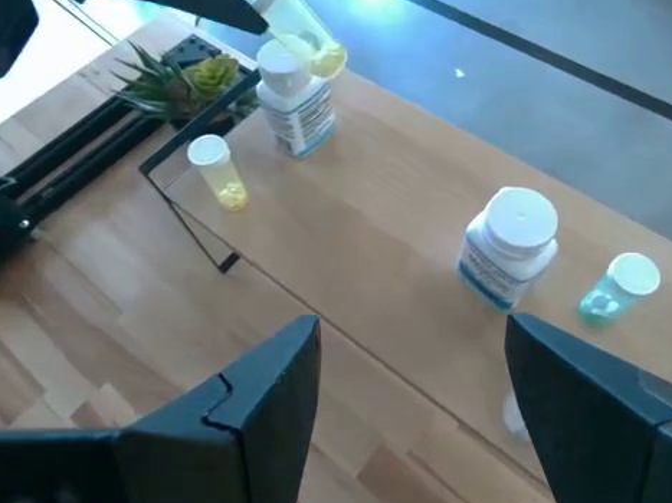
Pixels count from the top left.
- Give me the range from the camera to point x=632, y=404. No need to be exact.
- 0.06 metres
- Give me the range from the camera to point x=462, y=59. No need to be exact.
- 1.82 metres
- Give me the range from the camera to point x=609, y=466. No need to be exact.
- 0.06 metres
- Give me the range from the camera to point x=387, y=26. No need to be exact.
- 1.96 metres
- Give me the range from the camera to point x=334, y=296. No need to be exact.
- 0.33 metres
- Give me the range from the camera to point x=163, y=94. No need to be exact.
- 0.52 metres
